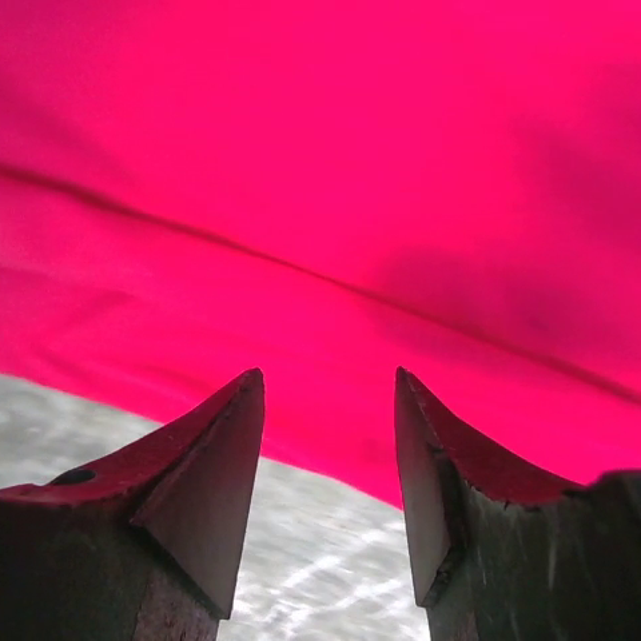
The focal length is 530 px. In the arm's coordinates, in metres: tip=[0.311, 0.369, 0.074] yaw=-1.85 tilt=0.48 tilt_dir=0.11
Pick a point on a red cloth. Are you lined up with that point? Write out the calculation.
Red cloth: at (500, 199)
Where the gripper would land: (360, 309)
Offset right in the picture ≈ 0.046 m
Offset up in the picture ≈ 0.042 m
Picture right, in the arm's axes = (cos(yaw), sin(yaw)) = (cos(-1.85), sin(-1.85)) = (-0.276, -0.961)
Picture up, in the arm's axes = (-sin(yaw), cos(yaw)) = (0.961, -0.276)
Move = offset right × picture right + offset up × picture up = 0.046 × (-0.276, -0.961) + 0.042 × (0.961, -0.276) = (0.028, -0.056) m
Target = tip + move = (0.311, 0.369) + (0.028, -0.056) = (0.339, 0.313) m
Length of the move = √(0.028² + (-0.056)²) = 0.063 m
Lined up (within 0.02 m)? 0.063 ≥ 0.02, so no
